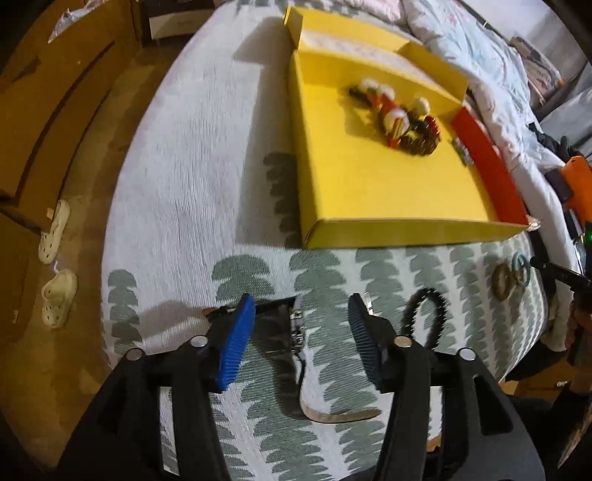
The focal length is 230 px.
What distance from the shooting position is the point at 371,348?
0.079 meters

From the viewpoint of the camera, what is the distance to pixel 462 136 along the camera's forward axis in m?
0.312

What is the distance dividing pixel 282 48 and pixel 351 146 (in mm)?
234

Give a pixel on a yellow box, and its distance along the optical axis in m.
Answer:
[355,192], 0.218 m

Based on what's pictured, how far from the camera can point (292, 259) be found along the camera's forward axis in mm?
187

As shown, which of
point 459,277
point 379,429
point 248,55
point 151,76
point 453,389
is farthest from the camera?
point 151,76

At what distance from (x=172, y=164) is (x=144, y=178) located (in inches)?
1.39

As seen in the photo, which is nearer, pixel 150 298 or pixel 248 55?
pixel 150 298

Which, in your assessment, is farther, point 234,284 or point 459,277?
point 459,277

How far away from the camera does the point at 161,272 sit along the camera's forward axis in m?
0.168

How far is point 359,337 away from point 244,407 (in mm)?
115

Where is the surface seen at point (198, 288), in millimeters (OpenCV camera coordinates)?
(-78, 37, 167)

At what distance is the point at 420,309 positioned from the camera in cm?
20.7

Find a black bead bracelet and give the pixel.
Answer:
(426, 315)

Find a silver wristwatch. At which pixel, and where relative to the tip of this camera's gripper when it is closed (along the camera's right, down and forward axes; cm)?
(298, 329), offset (0.1, 2.8, 2.4)

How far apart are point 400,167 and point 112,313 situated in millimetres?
346

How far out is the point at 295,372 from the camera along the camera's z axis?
15.9 cm

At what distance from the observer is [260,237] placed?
0.610ft

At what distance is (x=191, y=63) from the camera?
25.9cm

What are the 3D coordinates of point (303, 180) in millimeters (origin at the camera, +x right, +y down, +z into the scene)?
(5, -49, 181)
